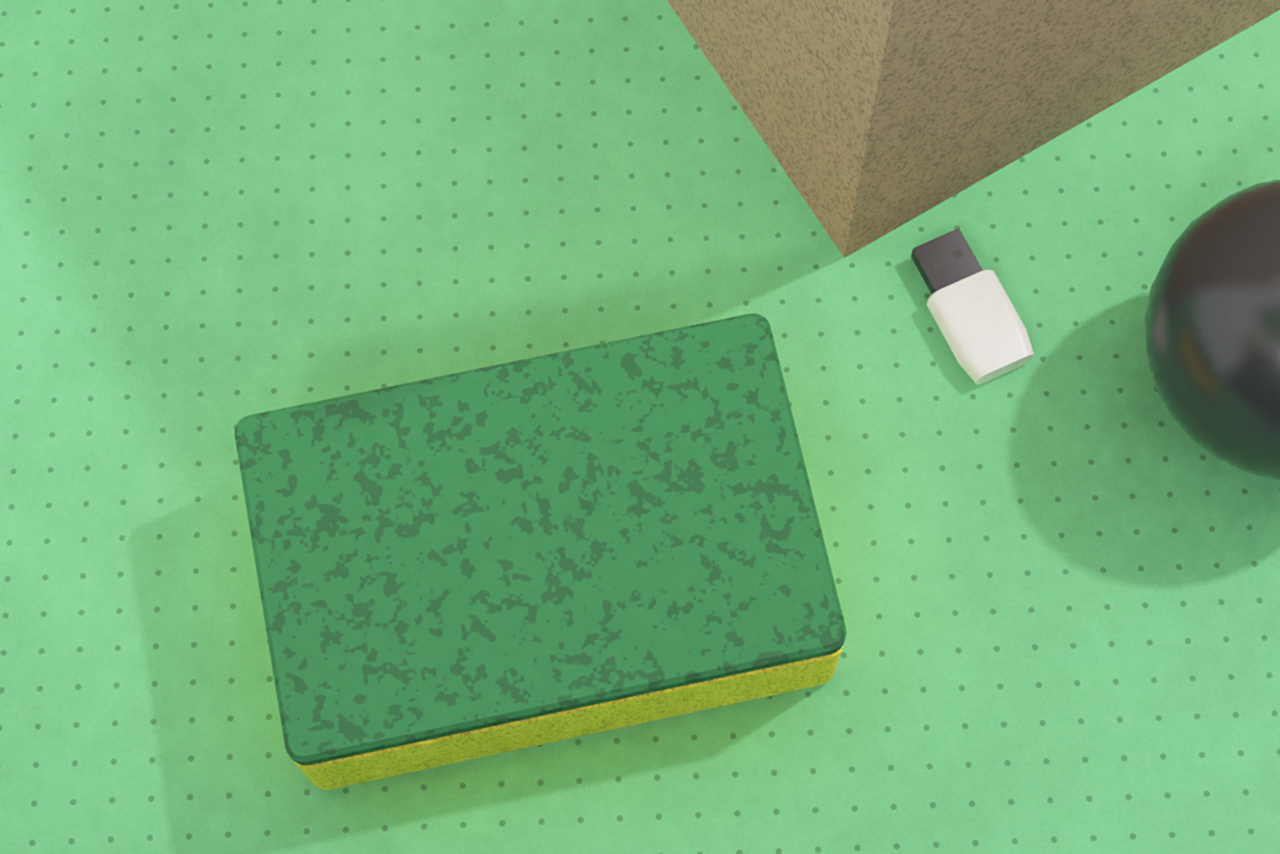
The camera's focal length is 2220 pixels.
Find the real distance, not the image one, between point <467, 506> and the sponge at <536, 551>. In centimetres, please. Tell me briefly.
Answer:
Just about 1.7 cm.
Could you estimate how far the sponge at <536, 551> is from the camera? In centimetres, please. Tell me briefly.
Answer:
Depth: 44.8 cm.
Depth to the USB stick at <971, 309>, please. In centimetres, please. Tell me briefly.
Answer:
49.4 cm.
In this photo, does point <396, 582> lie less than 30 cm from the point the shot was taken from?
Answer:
Nope.
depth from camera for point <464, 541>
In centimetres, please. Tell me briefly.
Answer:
Around 44.8 cm.
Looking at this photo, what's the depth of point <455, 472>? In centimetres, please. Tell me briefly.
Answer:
That's 45.3 cm.
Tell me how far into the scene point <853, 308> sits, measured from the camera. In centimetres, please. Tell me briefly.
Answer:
Estimated at 50.2 cm.
